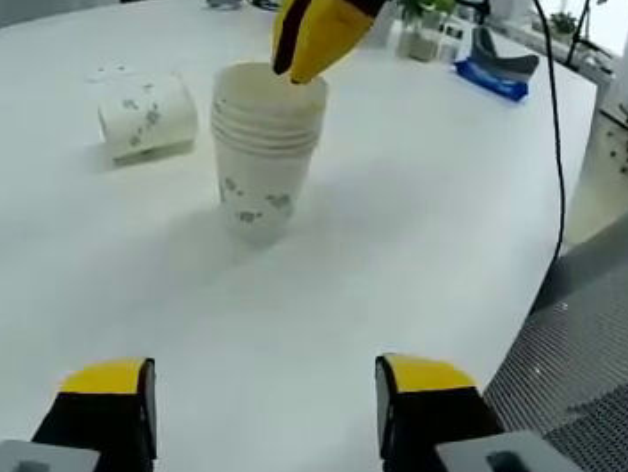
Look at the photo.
Question: Distance of the surface at 429,31 from the lens? Give it in metres. No need to be exact. Return JSON.
Answer: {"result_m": 0.74}

Question: Distance of the surface at 404,8 from the lens? Give it in metres. No need to be exact. Return JSON.
Answer: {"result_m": 0.75}

Question: Distance of the surface at 34,415 from the lens? Give it in metres. No need to be exact. Return JSON.
Answer: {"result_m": 0.15}

